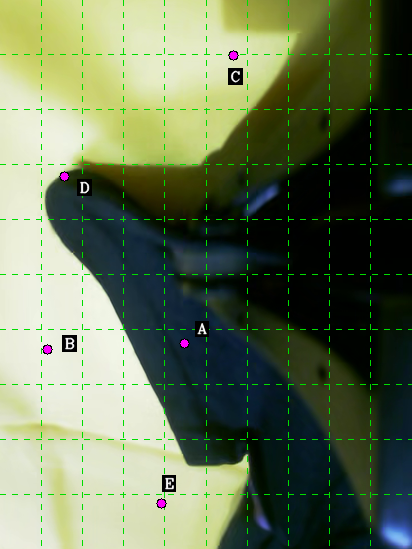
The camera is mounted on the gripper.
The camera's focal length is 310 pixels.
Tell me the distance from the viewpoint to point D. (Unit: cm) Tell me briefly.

11.3 cm, roughly.

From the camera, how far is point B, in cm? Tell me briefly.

Roughly 16.4 cm from the viewpoint.

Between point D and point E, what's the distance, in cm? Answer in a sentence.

That's roughly 22.9 cm.

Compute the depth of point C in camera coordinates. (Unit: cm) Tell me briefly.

9.4 cm from the camera.

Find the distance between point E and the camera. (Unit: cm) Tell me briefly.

23.0 cm from the camera.

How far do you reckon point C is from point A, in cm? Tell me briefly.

approx 11.0 cm

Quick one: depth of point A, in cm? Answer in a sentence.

I'd estimate 14.0 cm.

